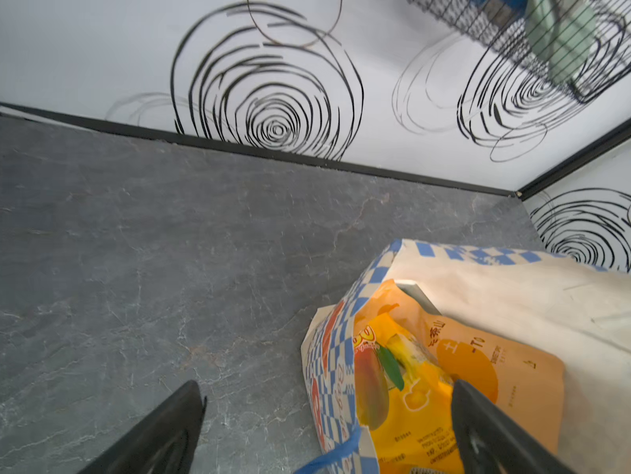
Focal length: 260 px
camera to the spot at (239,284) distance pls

36.1 cm.

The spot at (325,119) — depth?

47.3 cm.

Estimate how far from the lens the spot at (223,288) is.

35.1 cm.

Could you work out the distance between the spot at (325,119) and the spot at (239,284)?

30.2 cm.

